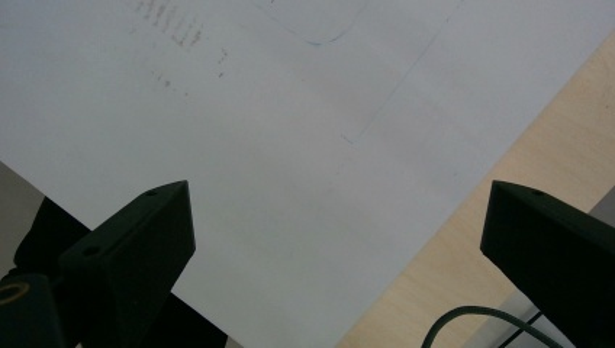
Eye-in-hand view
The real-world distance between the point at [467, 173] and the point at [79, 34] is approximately 40.2 cm.
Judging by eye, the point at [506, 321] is 30.8 cm from the camera.
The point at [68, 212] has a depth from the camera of 32.6 cm.
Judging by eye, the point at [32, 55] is 31.5 cm from the camera.
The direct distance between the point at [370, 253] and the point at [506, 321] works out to 15.1 cm.
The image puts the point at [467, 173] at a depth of 29.5 cm.
